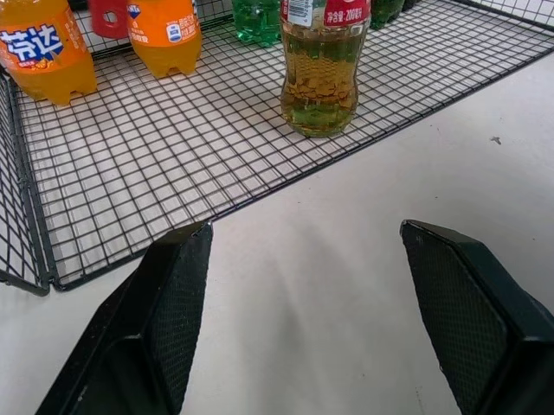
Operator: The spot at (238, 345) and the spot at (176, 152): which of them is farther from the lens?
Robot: The spot at (176, 152).
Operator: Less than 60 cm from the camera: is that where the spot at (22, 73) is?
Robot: Yes.
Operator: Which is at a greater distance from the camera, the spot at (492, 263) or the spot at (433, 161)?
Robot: The spot at (433, 161).
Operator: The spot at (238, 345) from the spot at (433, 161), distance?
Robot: 16.6 cm.
